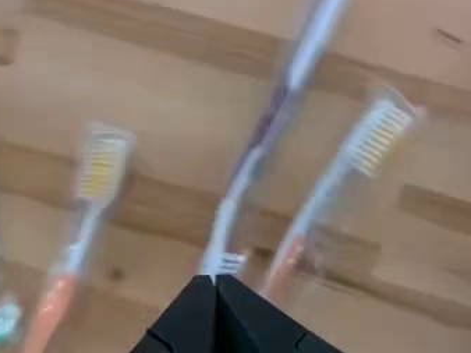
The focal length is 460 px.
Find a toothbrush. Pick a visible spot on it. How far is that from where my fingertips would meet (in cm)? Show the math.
Where the fingertips would meet: pixel (223, 299), depth ≈ 10.9 cm
Toothbrush: pixel (390, 117), depth ≈ 19.1 cm
Ahead = object depth − fingertip depth = 19.1 − 10.9 = 8.2 cm
Right of the fingertips ≈ 7.9 cm
Down from the fingertips ≈ -6.2 cm
Total distance = √(ahead² + right² + down²) = √(8.2² + 7.9² + (-6.2)²) = 13.0 cm
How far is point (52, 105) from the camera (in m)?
0.206
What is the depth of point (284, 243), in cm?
20.2
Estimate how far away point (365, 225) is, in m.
0.197
